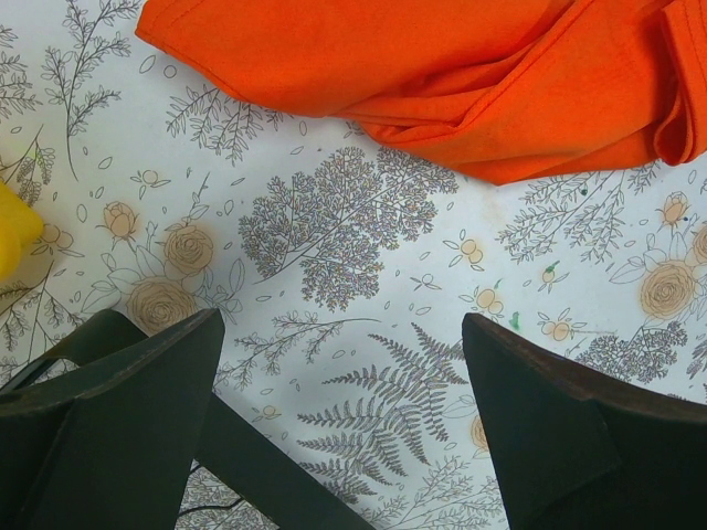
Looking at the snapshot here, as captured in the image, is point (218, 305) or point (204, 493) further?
point (204, 493)

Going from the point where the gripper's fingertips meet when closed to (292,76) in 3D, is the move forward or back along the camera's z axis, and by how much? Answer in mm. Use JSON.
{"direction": "forward", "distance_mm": 30}

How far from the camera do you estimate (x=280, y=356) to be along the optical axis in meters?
0.27

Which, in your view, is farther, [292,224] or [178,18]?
[292,224]

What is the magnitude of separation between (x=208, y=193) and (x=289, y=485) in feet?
0.55

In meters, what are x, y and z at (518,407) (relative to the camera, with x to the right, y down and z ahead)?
(0.041, 0.033, 0.102)

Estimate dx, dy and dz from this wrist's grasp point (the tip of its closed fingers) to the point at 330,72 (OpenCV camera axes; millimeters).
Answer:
(-4, -101, 32)

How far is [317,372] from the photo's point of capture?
276 mm

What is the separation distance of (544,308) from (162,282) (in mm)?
238

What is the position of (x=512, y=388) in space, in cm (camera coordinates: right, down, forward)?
(4.1, 2.9, 10.6)

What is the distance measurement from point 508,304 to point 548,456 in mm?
201

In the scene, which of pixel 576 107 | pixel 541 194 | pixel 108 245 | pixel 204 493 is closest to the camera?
pixel 576 107

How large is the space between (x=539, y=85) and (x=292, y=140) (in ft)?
0.41

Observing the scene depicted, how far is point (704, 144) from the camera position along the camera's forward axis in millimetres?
218

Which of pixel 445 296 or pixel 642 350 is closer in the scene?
pixel 445 296

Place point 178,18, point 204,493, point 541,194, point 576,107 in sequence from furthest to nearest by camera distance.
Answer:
point 204,493, point 541,194, point 576,107, point 178,18

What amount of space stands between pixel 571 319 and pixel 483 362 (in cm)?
19.4

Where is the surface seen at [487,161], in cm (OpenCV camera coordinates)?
(7.5, -5.6, 22.6)

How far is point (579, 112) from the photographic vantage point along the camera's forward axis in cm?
20.5

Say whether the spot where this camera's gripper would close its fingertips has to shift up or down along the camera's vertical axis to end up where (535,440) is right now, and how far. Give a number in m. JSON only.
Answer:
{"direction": "down", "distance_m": 0.019}

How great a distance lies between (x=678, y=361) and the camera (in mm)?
306

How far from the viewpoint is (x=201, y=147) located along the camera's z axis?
0.23 metres

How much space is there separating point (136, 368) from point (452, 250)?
0.21m

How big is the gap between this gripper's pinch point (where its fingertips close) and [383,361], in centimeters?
13.8

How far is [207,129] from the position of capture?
230 mm

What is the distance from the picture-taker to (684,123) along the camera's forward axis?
218 mm

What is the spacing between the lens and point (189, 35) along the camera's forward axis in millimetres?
172
